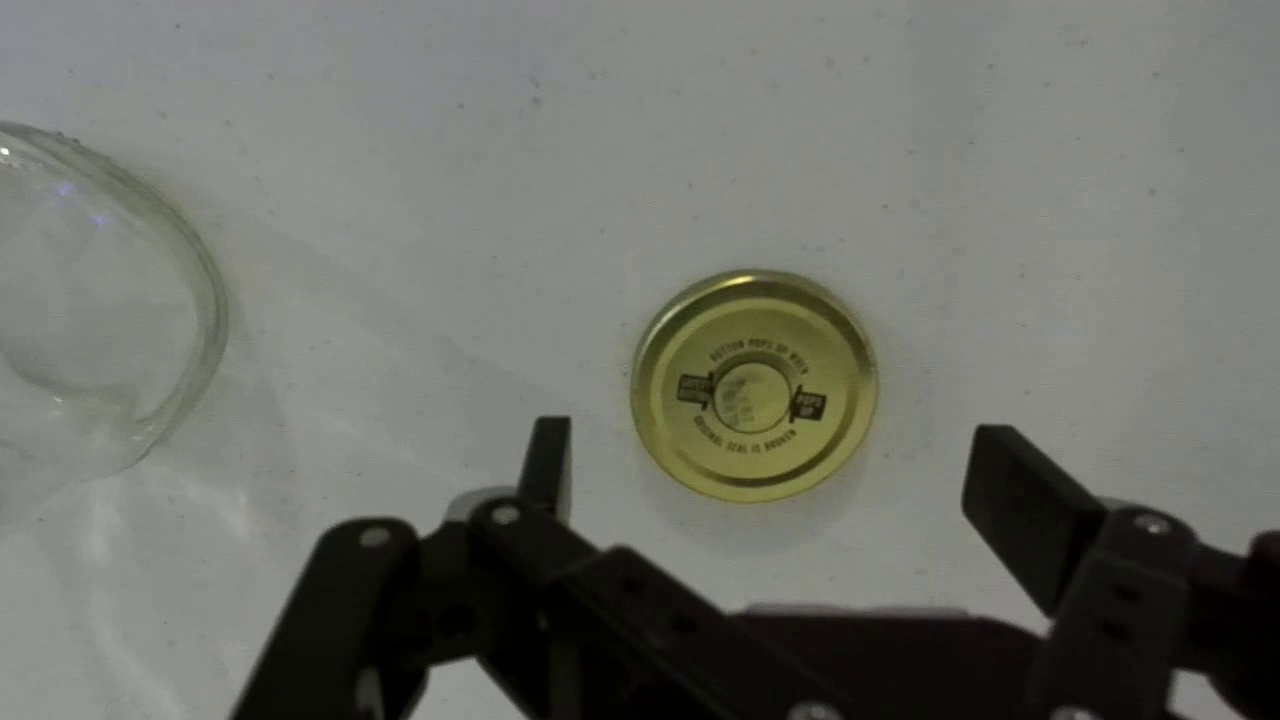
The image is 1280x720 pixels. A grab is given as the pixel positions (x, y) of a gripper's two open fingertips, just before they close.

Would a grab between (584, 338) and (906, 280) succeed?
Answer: No

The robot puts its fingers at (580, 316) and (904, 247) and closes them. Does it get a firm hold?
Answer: No

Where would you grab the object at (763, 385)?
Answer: [[605, 371], [896, 414]]

